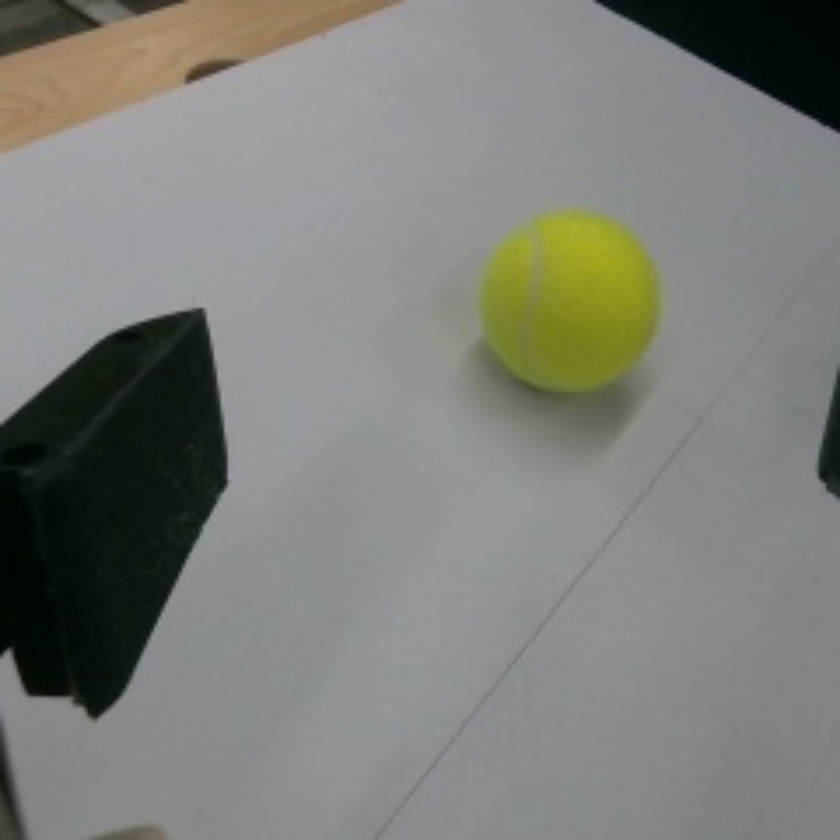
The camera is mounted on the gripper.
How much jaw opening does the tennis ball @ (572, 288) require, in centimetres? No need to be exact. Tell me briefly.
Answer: The real-world width of the tennis ball @ (572, 288) is close to 6 cm.
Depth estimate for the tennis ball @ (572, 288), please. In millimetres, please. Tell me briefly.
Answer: The camera sees the tennis ball @ (572, 288) at a depth of 256 mm.
